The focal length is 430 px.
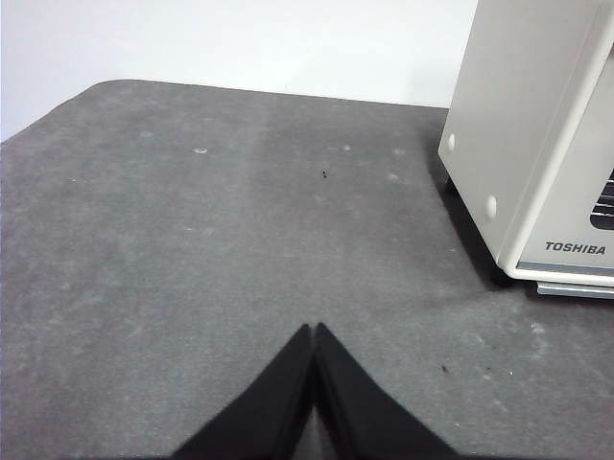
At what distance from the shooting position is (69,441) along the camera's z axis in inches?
8.25

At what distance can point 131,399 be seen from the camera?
23.1cm

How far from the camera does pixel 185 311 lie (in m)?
0.287

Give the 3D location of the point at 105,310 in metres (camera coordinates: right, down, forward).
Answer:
(-0.135, 0.051, 0.282)

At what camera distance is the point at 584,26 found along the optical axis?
23.2cm

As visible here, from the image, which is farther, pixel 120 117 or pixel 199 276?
pixel 120 117

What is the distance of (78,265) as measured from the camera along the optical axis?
315 mm

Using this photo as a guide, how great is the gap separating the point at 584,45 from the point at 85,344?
1.067ft

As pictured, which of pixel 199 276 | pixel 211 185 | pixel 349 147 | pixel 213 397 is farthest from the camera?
pixel 349 147

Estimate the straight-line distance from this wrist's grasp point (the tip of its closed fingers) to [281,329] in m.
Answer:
0.164

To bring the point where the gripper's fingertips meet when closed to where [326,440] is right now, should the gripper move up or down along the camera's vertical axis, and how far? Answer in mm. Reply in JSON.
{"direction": "down", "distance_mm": 77}

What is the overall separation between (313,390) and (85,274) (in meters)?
0.251

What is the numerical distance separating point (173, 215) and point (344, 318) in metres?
0.183

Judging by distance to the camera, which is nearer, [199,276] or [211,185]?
[199,276]

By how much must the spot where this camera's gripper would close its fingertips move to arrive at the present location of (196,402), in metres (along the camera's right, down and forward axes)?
(-0.064, 0.062, 0.110)

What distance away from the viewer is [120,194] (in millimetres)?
402

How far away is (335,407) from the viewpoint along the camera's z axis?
8.0 cm

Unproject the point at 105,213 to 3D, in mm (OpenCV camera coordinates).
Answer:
(-179, -15, 374)

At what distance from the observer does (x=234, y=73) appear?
2.252 feet

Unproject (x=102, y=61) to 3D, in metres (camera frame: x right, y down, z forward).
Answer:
(-0.327, -0.261, 0.676)

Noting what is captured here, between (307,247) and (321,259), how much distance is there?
0.72 inches

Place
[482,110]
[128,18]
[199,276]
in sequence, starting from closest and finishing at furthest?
[199,276]
[482,110]
[128,18]

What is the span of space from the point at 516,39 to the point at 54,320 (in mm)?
361

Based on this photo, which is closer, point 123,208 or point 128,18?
point 123,208

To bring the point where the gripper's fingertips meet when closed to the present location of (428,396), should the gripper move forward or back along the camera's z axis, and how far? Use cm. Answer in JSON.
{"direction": "forward", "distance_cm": 12.7}

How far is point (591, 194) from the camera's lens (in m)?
0.272

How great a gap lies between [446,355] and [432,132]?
413mm
